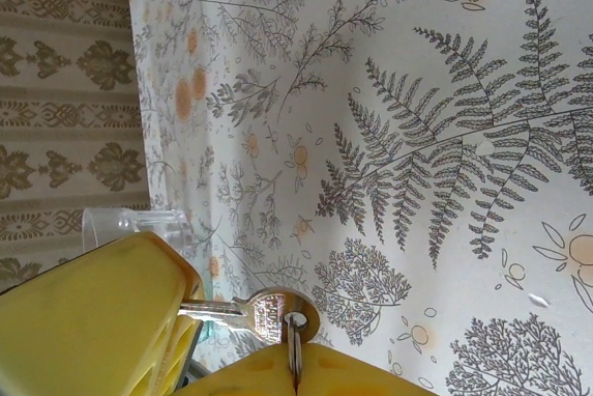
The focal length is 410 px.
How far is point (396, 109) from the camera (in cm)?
18.4
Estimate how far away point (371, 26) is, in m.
0.19
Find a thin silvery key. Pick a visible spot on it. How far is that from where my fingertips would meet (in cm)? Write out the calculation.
Where the fingertips would meet: at (295, 366), depth ≈ 9.3 cm
Thin silvery key: at (261, 315), depth ≈ 9.3 cm
Ahead = object depth - fingertip depth = 9.3 - 9.3 = 0.0 cm
Right of the fingertips ≈ -0.8 cm
Down from the fingertips ≈ -1.2 cm
Straight-line distance = √(ahead² + right² + down²) = √(0.0² + (-0.8)² + (-1.2)²) = 1.4 cm
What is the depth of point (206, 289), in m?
0.39
